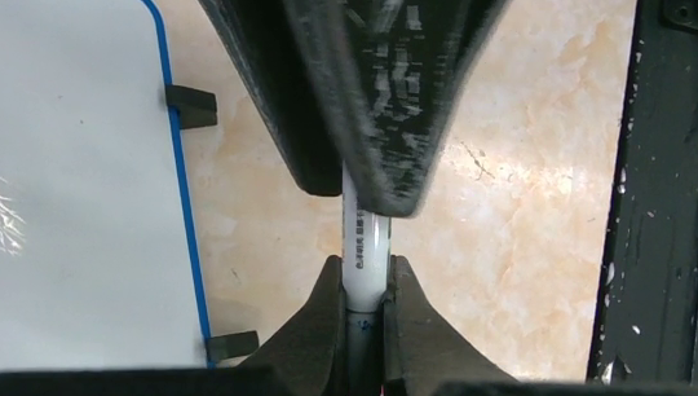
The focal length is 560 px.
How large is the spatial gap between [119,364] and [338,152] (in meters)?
0.22

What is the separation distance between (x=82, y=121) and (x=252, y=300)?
13.9cm

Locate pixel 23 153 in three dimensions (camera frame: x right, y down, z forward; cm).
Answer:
(-14.6, -2.0, 25.5)

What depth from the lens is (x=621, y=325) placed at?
0.36 metres

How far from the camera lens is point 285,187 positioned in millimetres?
356

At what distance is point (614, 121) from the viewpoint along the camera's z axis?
0.38 meters

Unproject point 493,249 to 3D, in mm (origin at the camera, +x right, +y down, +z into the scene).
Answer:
(94, 33, 360)

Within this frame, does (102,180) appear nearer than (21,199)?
No

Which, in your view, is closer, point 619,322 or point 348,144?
point 348,144

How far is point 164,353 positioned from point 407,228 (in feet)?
0.53

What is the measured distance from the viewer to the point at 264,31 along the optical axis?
0.09 m

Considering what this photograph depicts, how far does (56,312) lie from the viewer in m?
0.25

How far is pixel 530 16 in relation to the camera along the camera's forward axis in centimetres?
39.3

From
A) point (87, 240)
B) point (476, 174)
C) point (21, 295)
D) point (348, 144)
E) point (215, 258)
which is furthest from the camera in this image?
point (476, 174)

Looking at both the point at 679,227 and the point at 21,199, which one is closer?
the point at 21,199

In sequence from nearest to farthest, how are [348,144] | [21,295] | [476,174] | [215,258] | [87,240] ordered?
1. [348,144]
2. [21,295]
3. [87,240]
4. [215,258]
5. [476,174]

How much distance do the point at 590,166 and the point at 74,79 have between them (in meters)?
0.32

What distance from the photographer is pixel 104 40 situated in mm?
305

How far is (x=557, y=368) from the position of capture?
350 millimetres

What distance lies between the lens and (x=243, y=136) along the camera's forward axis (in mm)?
360

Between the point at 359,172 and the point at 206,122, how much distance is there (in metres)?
0.27

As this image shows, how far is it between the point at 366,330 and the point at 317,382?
2.4 centimetres

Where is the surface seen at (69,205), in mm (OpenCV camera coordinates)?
(-131, 3, 266)
